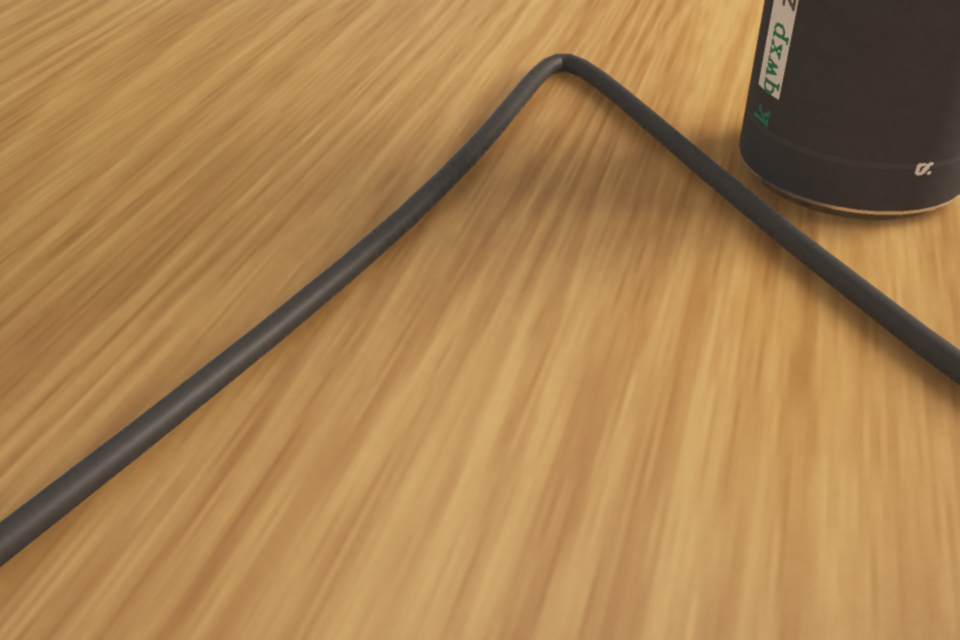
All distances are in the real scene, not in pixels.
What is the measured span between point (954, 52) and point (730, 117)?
9.3 centimetres

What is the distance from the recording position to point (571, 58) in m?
0.365

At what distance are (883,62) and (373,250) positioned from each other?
0.137m

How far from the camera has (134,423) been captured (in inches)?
8.04

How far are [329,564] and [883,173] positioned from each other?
18.2 cm

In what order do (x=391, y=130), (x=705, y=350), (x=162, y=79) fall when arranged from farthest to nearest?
(x=162, y=79) → (x=391, y=130) → (x=705, y=350)

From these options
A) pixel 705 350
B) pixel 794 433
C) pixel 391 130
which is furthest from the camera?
pixel 391 130

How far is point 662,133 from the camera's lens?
0.318 metres

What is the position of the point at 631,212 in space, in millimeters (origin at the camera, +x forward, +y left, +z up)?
(288, -43, 30)

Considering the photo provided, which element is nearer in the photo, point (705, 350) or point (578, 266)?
point (705, 350)

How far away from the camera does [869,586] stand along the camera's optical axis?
7.14 inches

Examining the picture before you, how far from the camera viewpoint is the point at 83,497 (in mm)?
192

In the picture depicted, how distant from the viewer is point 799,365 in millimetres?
233

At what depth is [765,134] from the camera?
290mm

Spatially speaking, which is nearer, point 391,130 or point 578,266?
point 578,266

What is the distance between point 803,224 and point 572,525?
0.439 feet

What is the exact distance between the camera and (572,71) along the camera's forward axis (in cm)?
36.5

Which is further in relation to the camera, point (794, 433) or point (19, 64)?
point (19, 64)

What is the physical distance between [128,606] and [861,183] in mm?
210

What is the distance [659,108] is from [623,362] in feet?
0.465

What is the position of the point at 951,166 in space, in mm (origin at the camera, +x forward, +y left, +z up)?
(277, -128, 42)

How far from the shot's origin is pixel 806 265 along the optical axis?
26.4 cm

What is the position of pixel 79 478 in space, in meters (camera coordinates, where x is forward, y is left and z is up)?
(0.192, 0.075, -0.030)
